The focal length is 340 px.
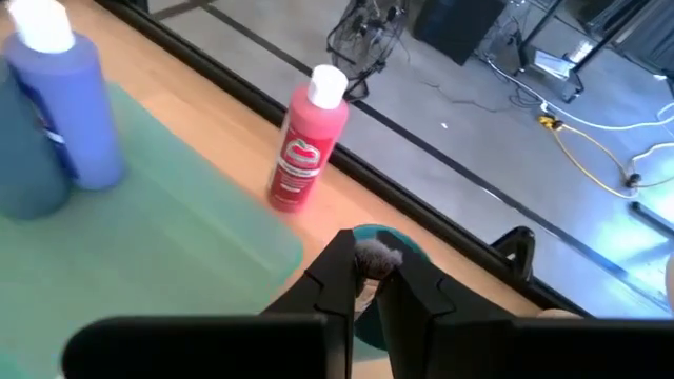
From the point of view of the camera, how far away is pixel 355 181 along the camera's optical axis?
42.8 centimetres

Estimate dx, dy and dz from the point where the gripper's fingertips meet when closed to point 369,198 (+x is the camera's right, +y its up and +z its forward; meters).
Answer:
(0.030, 0.005, 0.310)

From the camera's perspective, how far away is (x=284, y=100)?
1.727 metres

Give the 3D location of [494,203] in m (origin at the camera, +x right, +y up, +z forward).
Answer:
(0.835, -0.087, 1.793)

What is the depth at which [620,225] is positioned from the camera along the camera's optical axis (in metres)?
2.043

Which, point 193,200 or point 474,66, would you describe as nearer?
point 193,200

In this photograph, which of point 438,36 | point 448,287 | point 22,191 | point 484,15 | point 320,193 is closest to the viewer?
point 448,287

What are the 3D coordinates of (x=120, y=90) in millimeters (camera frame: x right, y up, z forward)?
(-251, 114, 397)

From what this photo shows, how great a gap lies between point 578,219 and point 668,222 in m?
0.779

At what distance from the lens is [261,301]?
31.0cm

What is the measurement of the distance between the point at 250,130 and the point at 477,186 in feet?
5.416

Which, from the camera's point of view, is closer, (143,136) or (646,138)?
(143,136)

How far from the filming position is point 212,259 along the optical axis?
31.8 centimetres

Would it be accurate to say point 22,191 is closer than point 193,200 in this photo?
Yes

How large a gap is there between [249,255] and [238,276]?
2.3cm

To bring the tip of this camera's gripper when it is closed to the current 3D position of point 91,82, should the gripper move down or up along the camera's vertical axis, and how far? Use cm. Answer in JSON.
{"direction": "up", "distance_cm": 9.2}

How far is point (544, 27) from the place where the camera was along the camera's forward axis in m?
2.956

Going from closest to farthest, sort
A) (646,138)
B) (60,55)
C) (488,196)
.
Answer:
1. (60,55)
2. (488,196)
3. (646,138)

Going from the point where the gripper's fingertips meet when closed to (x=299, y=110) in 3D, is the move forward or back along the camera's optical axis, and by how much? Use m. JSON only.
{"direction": "forward", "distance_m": 0.163}

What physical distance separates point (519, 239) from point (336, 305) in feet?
1.402

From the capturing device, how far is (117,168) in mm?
317

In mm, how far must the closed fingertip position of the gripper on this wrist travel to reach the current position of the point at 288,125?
200

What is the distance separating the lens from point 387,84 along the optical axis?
6.924 feet

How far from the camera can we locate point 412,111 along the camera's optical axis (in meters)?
2.031

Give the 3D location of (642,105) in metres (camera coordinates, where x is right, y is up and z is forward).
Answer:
(2.961, 0.783, 3.268)

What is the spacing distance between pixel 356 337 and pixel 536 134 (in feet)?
8.538

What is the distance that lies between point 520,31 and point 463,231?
10.093 feet
